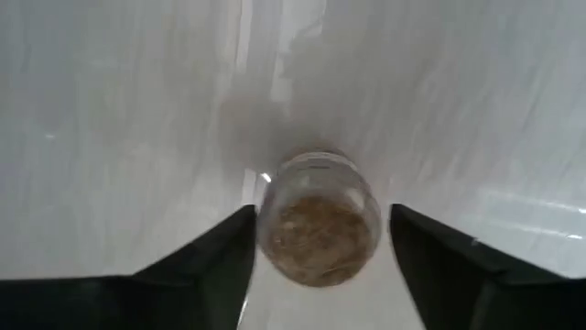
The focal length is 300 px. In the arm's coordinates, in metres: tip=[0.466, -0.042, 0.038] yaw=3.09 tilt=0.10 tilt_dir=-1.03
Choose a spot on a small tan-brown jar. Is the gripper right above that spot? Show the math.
Small tan-brown jar: at (320, 218)
Spot straight below the gripper: (326, 216)
Offset right in the picture ≈ -0.002 m
Offset up in the picture ≈ 0.007 m
Picture right, in the arm's axes = (cos(yaw), sin(yaw)) = (cos(3.09), sin(3.09)) = (-0.999, 0.052)
Picture up, in the arm's axes = (-sin(yaw), cos(yaw)) = (-0.052, -0.999)
Move = offset right × picture right + offset up × picture up = -0.002 × (-0.999, 0.052) + 0.007 × (-0.052, -0.999) = (0.002, -0.007) m
Target = tip + move = (0.466, -0.042) + (0.002, -0.007) = (0.468, -0.049) m
Distance to move = √(0.002² + (-0.007)²) = 0.007 m
Lined up (within 0.02 m)? 0.007 < 0.02, so yes
